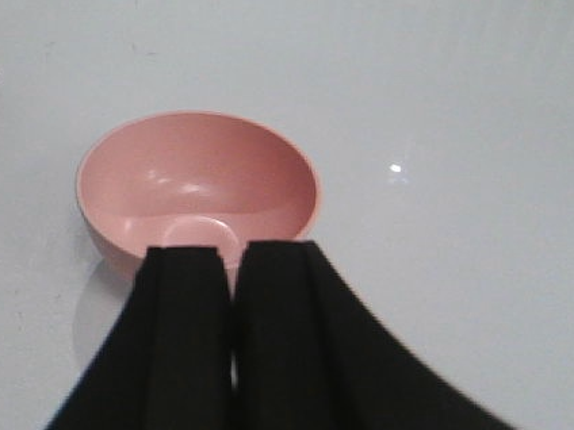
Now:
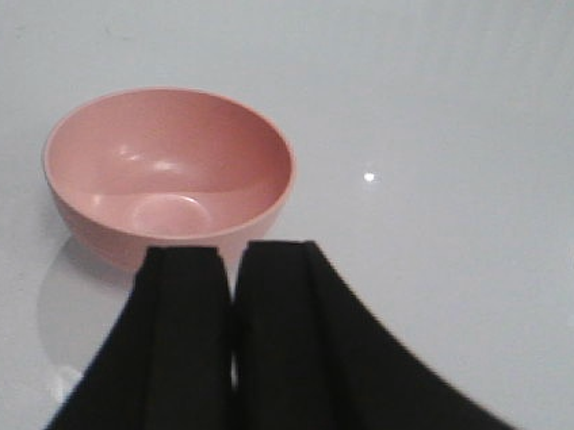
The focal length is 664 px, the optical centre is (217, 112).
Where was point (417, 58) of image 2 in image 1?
[441, 69]
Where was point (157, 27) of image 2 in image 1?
[182, 41]
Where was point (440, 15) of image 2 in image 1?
[464, 23]
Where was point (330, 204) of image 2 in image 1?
[356, 224]
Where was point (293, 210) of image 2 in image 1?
[318, 230]
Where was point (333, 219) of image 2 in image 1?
[359, 239]
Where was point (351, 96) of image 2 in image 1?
[375, 110]
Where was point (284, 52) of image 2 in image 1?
[308, 65]
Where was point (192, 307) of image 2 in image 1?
on the gripper
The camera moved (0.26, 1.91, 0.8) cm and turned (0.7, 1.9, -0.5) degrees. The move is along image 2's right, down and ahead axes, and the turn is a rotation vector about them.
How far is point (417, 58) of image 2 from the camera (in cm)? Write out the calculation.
In image 1: (441, 69)
Lens distortion: small
Without the rotation = (441, 69) rotated by (-0.7, -1.9, 0.5) degrees = (417, 79)
Shift in y = 79 - 58 = 21 px
Pixels from centre = 79 - 112 = -33 px
Depth = (focal length * move down - pixels from centre * move ahead) / shift = (664 * 1.91 - (-33) * 0.8) / 21 = (1268.24 - (-26.4)) / 21 = 1294.64 / 21 = 61.6 cm
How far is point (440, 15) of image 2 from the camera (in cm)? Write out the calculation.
In image 1: (464, 23)
Lens distortion: small
Without the rotation = (464, 23) rotated by (-0.7, -1.9, 0.5) degrees = (440, 34)
Shift in y = 34 - 15 = 19 px
Pixels from centre = 34 - 112 = -78 px
Depth = (focal length * move down - pixels from centre * move ahead) / shift = (664 * 1.91 - (-78) * 0.8) / 19 = (1268.24 - (-62.4)) / 19 = 1330.64 / 19 = 70.0 cm
